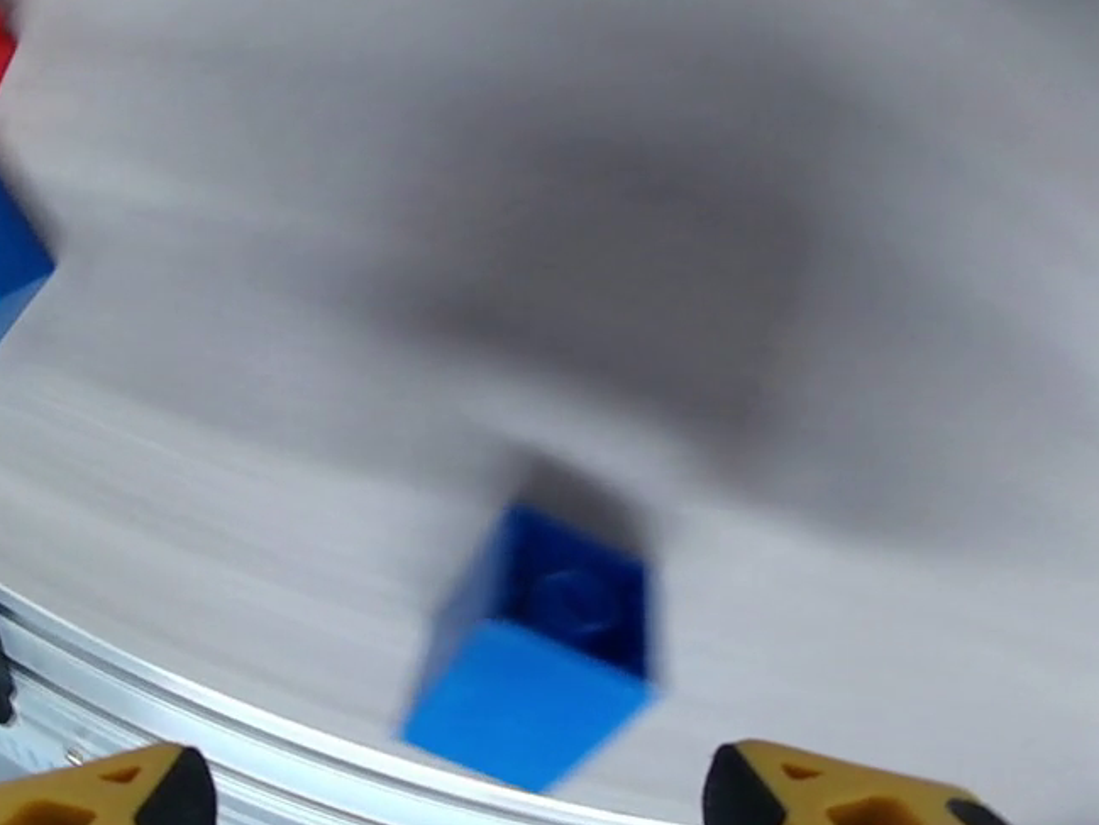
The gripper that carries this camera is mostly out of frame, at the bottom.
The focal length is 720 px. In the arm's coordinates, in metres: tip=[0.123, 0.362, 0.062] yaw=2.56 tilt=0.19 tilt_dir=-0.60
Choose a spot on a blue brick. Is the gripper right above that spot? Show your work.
Blue brick: at (535, 651)
Where the gripper would land: (509, 691)
Gap right in the picture ≈ 0.003 m
Gap up in the picture ≈ 0.009 m
Picture right, in the arm's axes = (cos(yaw), sin(yaw)) = (cos(2.56), sin(2.56)) = (-0.836, 0.549)
Picture up, in the arm's axes = (-sin(yaw), cos(yaw)) = (-0.549, -0.836)
Move = gap right · picture right + gap up · picture up = 0.003 · (-0.836, 0.549) + 0.009 · (-0.549, -0.836) = (-0.007, -0.006) m
Target = tip + move = (0.123, 0.362) + (-0.007, -0.006) = (0.116, 0.356) m
Length of the move = √((-0.007)² + (-0.006)²) = 0.009 m
Lined up (within 0.02 m)? 0.009 < 0.02, so yes
